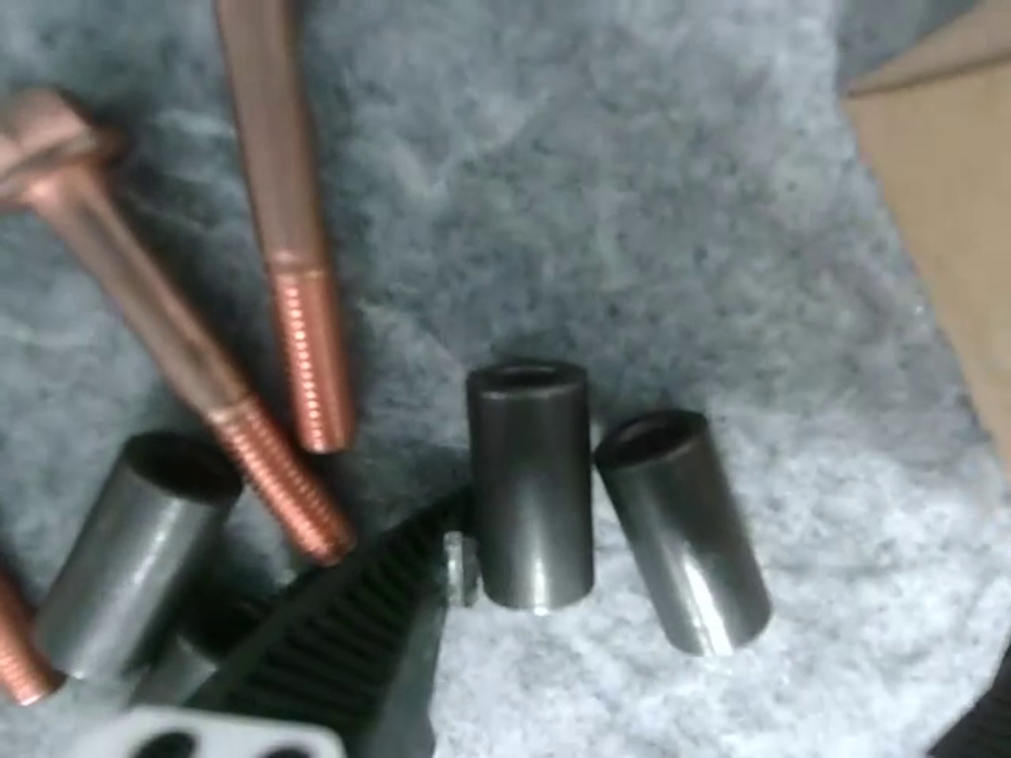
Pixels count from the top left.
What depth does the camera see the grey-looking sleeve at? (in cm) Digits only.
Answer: 9.3
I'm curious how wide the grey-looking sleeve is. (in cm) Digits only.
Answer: 1.6
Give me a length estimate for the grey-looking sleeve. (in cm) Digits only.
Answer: 3.6
